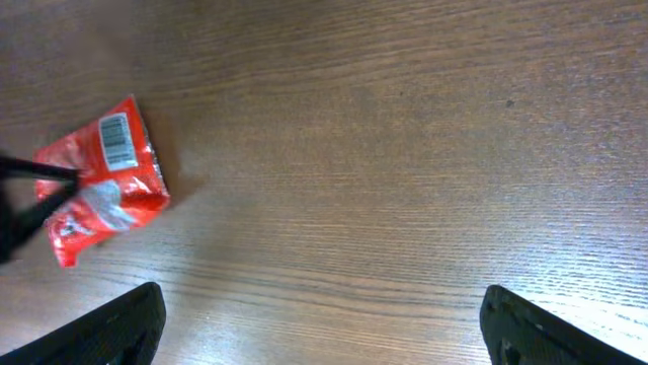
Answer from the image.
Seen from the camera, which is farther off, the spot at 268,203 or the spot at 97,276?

The spot at 97,276

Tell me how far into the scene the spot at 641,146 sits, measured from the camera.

182 millimeters

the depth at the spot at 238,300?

285 millimeters

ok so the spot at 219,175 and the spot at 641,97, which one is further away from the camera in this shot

The spot at 219,175

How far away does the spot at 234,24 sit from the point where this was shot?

247 millimeters

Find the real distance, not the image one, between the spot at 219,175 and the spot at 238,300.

110 millimeters

